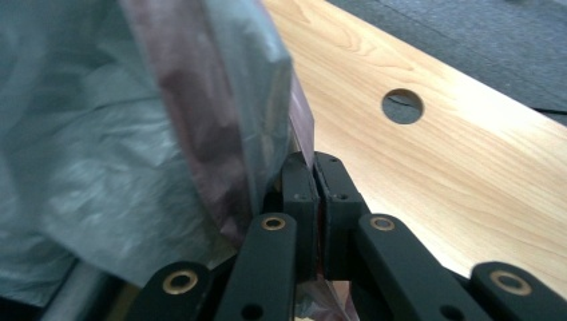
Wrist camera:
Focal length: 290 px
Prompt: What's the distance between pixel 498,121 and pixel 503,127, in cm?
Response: 1.0 centimetres

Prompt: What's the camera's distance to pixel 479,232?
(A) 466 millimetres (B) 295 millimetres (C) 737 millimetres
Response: B

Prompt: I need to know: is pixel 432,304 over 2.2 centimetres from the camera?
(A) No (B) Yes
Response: B

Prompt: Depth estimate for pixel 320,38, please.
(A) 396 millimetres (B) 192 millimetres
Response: A

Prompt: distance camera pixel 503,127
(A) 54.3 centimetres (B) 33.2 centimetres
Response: B

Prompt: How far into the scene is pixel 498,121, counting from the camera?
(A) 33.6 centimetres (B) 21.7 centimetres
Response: A

